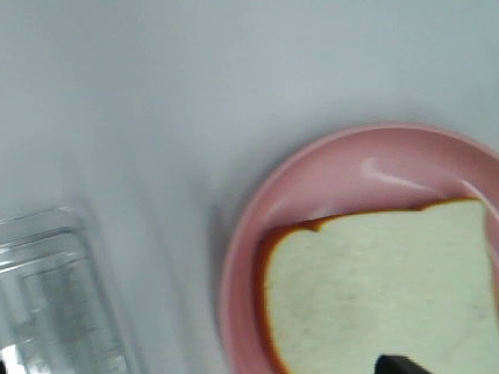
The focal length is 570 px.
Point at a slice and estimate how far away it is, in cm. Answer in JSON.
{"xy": [361, 287], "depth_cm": 29.7}
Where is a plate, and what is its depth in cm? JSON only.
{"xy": [382, 165], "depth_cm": 31.8}
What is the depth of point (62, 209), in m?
0.30
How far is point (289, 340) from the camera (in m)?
0.29
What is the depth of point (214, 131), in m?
0.32
